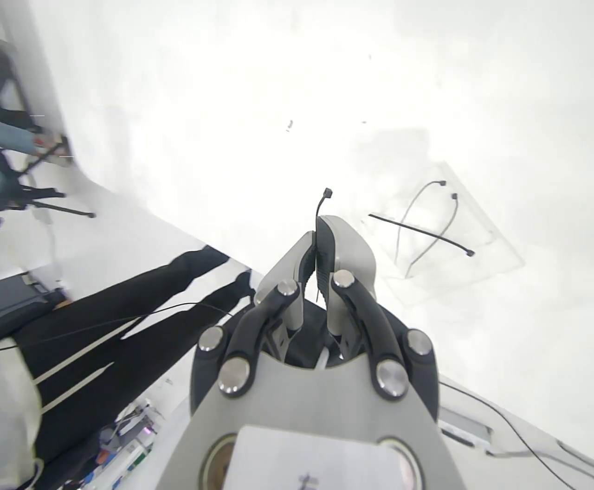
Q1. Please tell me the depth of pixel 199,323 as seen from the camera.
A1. 80.5 cm

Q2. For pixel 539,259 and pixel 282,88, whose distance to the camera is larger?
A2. Pixel 282,88

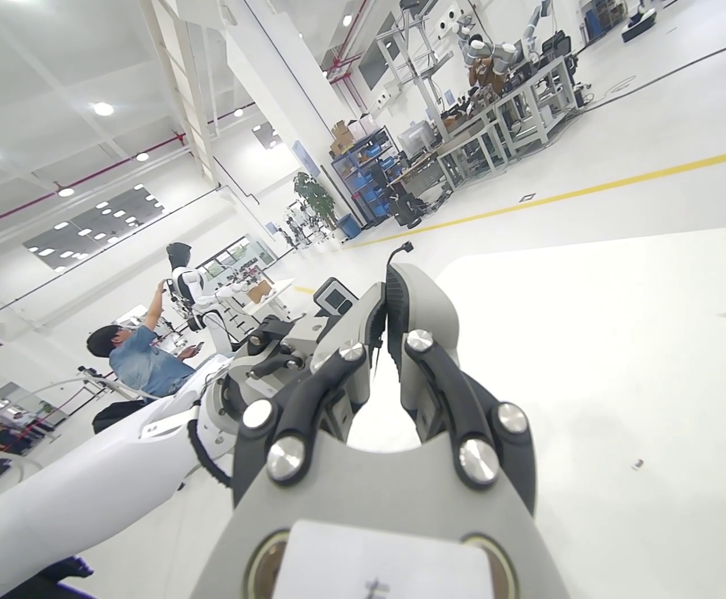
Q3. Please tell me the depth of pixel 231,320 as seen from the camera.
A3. 317.0 cm

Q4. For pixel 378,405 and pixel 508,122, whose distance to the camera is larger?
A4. Pixel 508,122

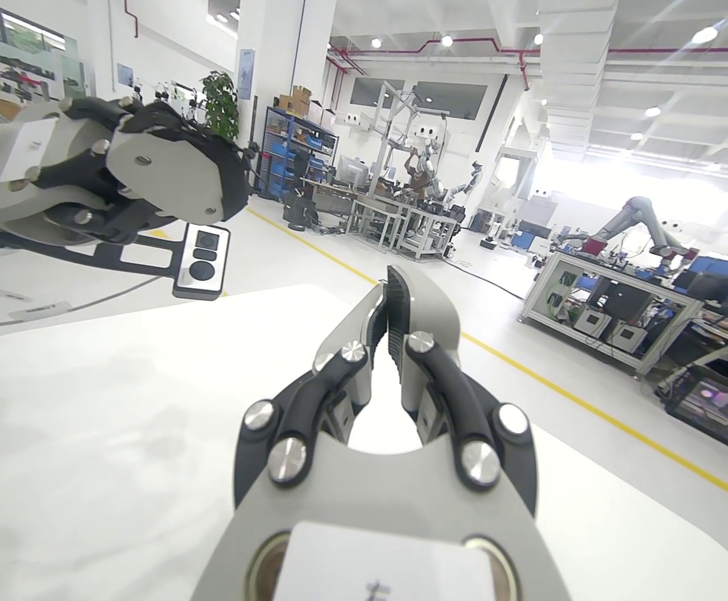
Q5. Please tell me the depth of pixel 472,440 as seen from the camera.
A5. 6.2 cm

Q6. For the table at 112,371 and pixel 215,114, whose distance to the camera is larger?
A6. Pixel 215,114

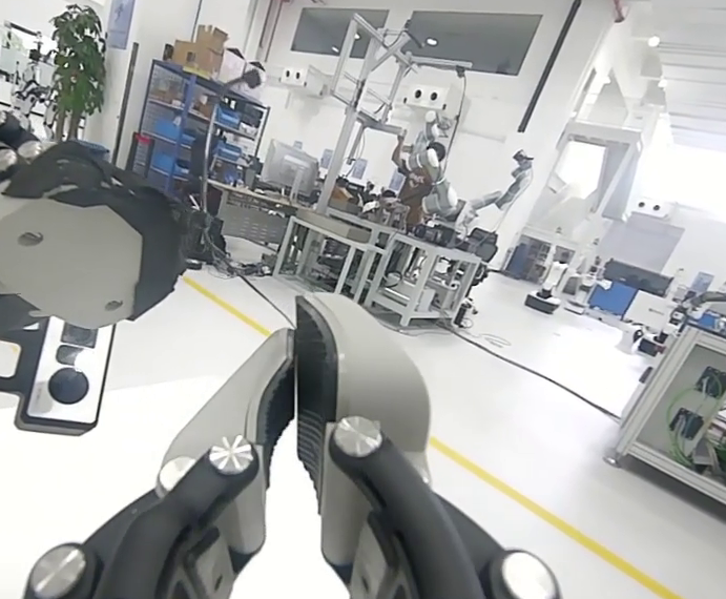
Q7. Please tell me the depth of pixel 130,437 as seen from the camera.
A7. 55.3 cm

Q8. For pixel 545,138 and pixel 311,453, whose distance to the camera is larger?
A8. Pixel 545,138

